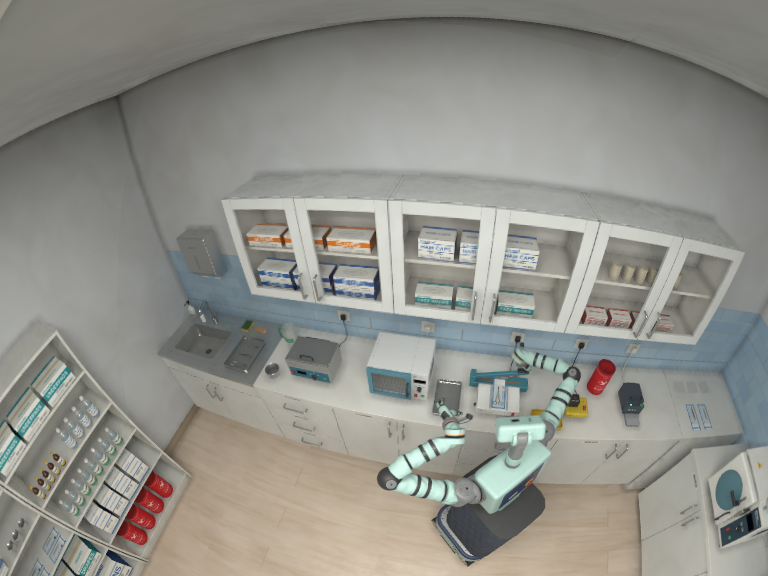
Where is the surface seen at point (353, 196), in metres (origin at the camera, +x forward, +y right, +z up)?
(1.365, -0.126, 0.378)

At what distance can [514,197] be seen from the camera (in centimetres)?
129.2

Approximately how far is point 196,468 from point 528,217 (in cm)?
304.3

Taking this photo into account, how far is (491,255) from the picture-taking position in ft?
4.392

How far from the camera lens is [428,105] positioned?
131.8 cm

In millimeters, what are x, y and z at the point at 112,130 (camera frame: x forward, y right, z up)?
(1615, -1850, 1073)

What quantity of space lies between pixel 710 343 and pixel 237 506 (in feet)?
12.126

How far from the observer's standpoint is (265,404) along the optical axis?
2199 mm

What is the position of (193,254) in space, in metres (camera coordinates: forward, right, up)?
(2.092, -1.318, 0.232)

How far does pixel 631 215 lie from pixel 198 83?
2.260m

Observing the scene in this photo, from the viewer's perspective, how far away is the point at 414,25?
1.107 metres

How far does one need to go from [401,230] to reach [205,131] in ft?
4.313

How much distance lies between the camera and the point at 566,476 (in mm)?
1903

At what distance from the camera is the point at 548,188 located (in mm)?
1375

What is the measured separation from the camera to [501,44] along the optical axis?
107.0 cm

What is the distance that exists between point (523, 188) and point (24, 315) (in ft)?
9.131

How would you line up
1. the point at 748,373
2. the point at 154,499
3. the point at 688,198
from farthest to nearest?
the point at 154,499, the point at 748,373, the point at 688,198

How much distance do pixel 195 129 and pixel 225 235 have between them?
28.98 inches

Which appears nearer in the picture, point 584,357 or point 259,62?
point 259,62

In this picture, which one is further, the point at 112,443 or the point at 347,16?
the point at 112,443

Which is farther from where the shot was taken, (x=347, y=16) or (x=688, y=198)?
(x=688, y=198)

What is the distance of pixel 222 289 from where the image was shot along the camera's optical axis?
7.997 ft

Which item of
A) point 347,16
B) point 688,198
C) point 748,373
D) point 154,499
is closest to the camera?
point 347,16
